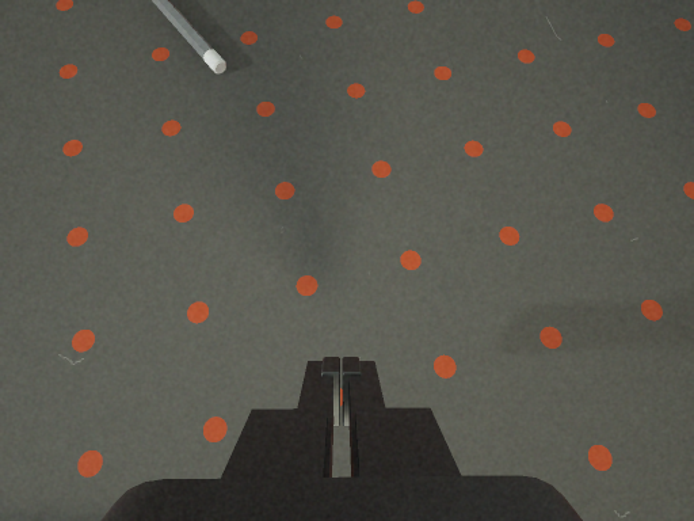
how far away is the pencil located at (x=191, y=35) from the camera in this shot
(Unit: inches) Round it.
10 in
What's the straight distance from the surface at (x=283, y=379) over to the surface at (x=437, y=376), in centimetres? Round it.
8 cm
